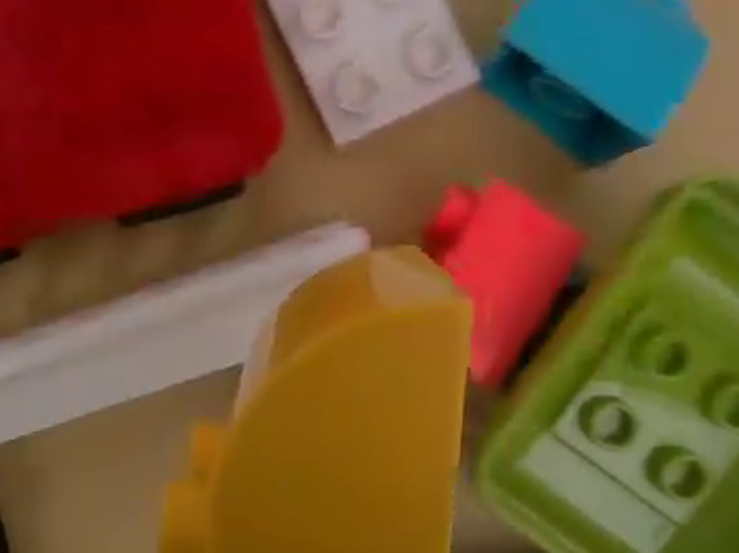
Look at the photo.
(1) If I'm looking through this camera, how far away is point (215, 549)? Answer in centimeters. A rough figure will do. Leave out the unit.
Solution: 6
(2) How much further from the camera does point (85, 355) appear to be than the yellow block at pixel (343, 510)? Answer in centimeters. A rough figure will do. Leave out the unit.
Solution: 9
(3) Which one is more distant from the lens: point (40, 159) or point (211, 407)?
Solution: point (211, 407)
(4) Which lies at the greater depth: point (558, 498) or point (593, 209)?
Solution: point (593, 209)
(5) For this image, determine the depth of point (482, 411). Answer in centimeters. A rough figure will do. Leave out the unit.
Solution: 16
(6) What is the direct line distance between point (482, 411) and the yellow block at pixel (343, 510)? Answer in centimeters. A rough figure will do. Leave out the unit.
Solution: 11
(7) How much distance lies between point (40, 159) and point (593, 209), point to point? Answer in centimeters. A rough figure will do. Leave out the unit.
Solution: 11
